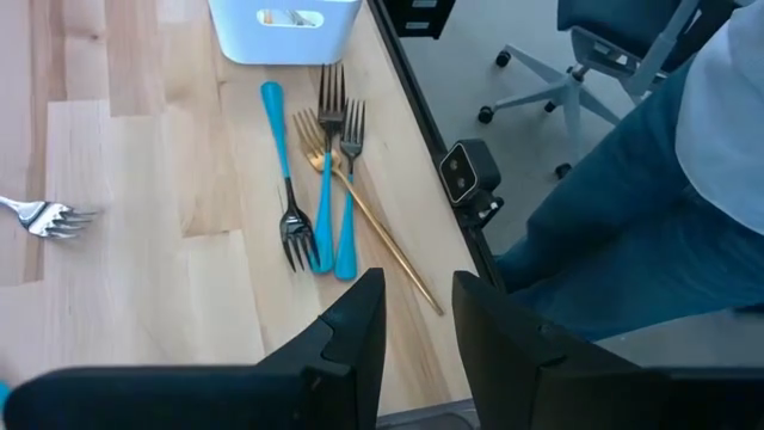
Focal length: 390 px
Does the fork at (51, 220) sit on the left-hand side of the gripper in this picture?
yes
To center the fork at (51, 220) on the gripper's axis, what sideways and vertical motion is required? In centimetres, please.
25.3 cm to the left, then 4.0 cm down
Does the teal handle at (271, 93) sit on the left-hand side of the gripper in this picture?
yes
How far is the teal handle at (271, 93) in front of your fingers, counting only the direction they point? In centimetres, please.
29.2 cm
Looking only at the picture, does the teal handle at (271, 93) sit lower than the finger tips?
no
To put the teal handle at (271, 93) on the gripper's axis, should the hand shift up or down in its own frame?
up
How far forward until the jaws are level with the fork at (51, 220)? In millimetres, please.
163 mm
